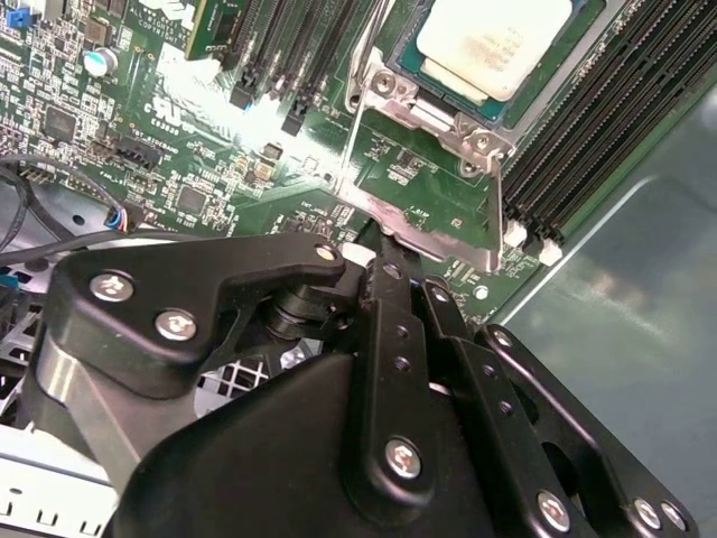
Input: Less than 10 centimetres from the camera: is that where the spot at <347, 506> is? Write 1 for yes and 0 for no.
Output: 1
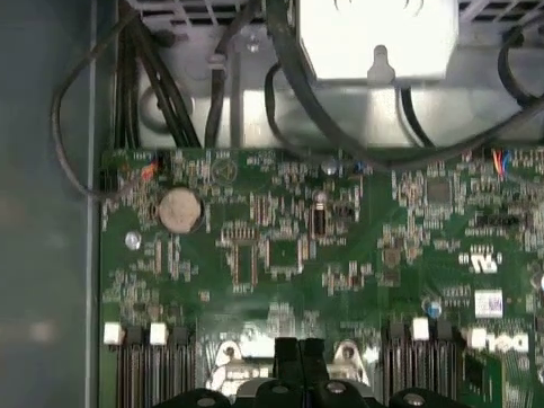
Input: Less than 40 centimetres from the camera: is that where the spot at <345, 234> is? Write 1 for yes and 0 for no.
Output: 1
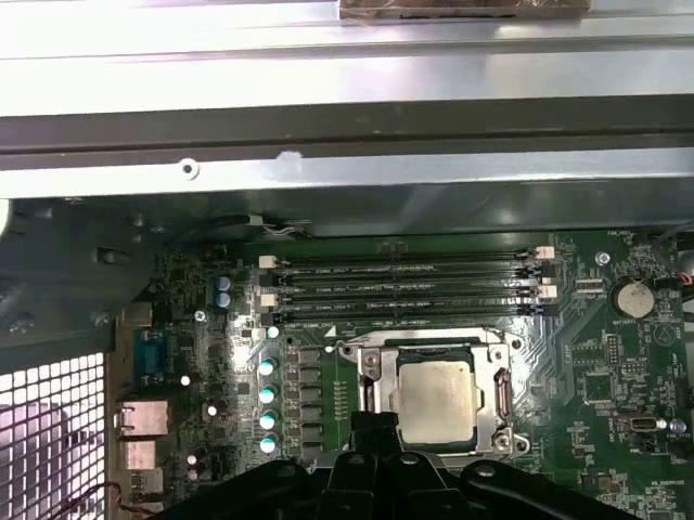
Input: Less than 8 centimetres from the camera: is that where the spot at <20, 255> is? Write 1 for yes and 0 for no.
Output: 0
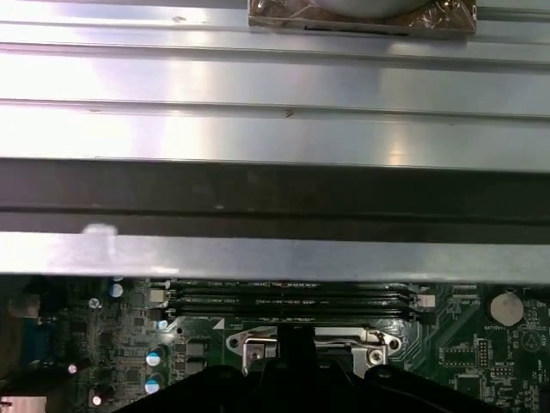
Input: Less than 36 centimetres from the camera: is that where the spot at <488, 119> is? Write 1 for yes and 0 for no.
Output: 1
